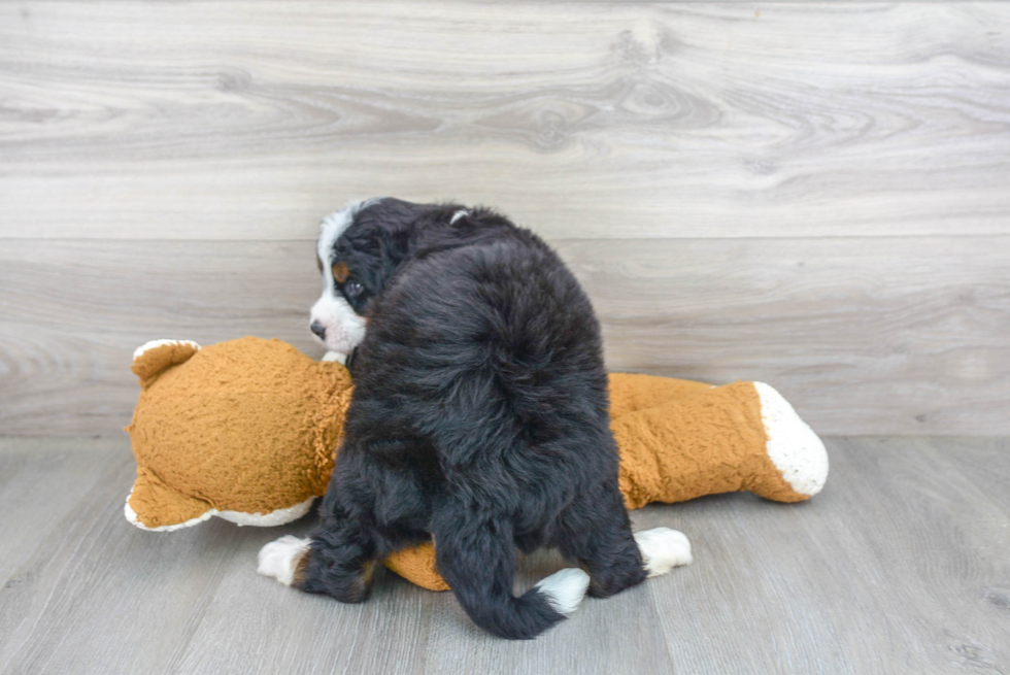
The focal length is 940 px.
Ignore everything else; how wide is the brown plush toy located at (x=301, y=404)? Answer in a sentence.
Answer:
The brown plush toy located at (x=301, y=404) is approximately 19.7cm in width.
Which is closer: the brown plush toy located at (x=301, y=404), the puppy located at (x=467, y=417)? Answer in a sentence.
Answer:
Between the brown plush toy located at (x=301, y=404) and the puppy located at (x=467, y=417), the one more in the foreground is the puppy.
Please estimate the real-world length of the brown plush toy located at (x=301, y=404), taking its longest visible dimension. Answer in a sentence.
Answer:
The length of the brown plush toy located at (x=301, y=404) is about 60.8cm.
